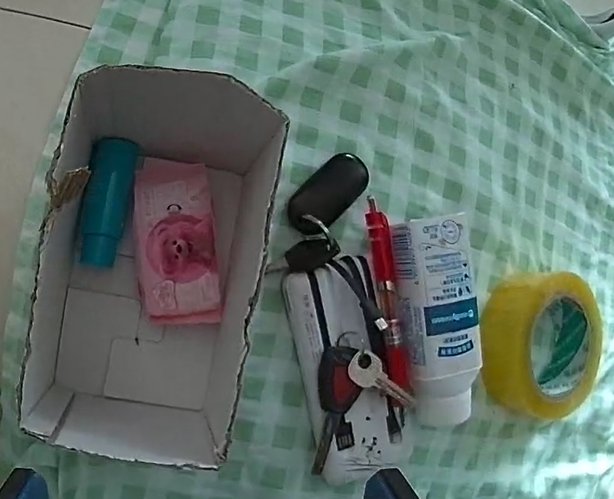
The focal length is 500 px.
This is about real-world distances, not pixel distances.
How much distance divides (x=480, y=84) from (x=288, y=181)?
0.196 meters

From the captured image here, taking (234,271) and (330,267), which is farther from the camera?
(330,267)

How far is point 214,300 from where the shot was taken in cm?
27.6

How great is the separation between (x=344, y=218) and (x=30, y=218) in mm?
201

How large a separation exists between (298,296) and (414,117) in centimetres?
16.3

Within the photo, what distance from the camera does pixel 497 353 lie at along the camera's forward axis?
351 mm

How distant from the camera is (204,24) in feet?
1.012

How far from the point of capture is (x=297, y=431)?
0.306 metres

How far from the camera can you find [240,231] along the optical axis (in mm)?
265

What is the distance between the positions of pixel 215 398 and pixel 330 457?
0.103 metres

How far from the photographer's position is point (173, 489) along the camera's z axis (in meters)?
0.278

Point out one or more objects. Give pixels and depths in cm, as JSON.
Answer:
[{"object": "pink packet", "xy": [178, 241], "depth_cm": 27.2}]

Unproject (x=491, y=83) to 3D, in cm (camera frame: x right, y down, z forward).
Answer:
(16.0, -14.5, 38.7)

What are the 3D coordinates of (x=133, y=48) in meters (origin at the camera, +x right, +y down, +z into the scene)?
(-0.106, -0.137, 0.296)

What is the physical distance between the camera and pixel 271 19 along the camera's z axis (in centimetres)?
32.5

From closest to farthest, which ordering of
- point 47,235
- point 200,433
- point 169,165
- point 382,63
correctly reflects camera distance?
1. point 47,235
2. point 200,433
3. point 169,165
4. point 382,63

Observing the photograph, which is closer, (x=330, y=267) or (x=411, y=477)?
(x=330, y=267)

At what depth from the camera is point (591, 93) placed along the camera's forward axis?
0.428 meters
